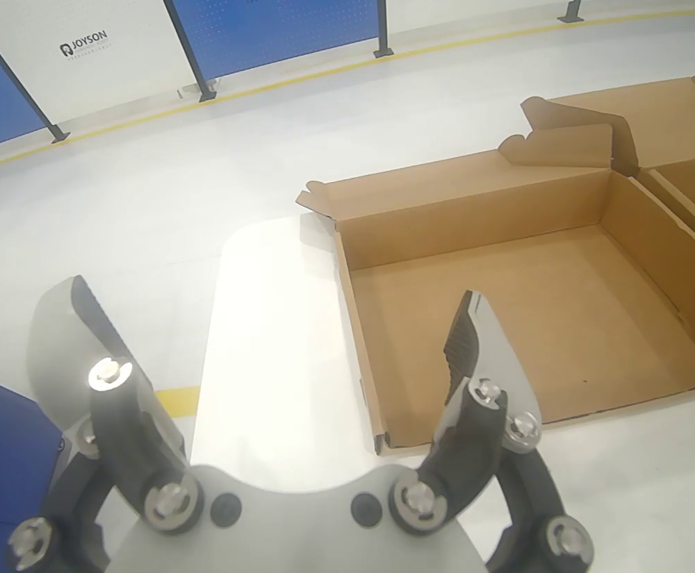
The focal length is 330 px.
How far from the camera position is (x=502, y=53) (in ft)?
7.796

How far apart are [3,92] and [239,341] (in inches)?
147.64

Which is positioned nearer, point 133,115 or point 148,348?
point 148,348

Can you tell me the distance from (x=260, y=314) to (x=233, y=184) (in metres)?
1.646

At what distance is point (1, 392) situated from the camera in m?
0.738

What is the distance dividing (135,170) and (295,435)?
7.960ft

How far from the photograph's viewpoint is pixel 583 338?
0.330 metres

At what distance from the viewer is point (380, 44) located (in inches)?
100.38

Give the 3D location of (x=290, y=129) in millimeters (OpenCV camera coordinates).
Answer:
(-363, -1020, 2101)

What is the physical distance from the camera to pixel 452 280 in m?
0.387

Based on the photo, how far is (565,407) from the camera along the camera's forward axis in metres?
0.294

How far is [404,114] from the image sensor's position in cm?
202.9

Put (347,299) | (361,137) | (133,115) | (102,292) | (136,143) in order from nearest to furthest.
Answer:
(347,299), (102,292), (361,137), (136,143), (133,115)

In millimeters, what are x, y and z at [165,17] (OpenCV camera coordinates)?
(-1296, -1950, 2128)

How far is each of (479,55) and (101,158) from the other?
9.496 ft

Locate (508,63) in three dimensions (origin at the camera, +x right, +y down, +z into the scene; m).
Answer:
(1.085, -1.498, 2.274)

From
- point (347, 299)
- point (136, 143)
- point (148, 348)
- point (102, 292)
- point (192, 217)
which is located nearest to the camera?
point (347, 299)

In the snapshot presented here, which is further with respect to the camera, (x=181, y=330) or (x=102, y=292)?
(x=102, y=292)

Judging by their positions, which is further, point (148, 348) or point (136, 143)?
point (136, 143)

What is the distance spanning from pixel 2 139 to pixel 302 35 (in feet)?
9.717

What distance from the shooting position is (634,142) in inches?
16.21

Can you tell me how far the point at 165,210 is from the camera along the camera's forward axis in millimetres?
1747

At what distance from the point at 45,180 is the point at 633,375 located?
3.256m
